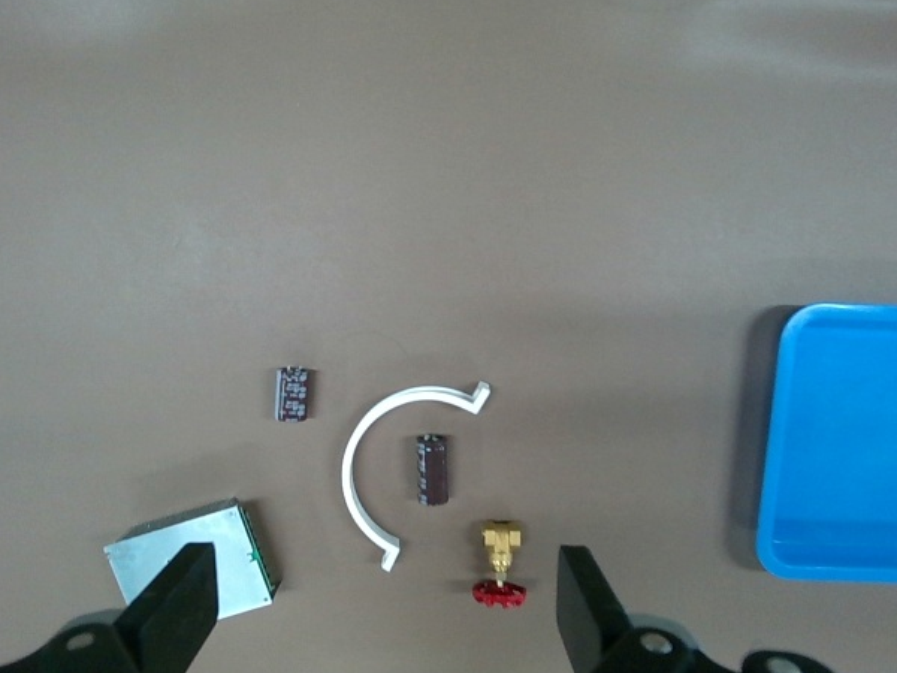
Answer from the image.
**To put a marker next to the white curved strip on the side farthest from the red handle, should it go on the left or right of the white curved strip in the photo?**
left

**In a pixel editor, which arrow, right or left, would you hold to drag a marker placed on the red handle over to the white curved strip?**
left

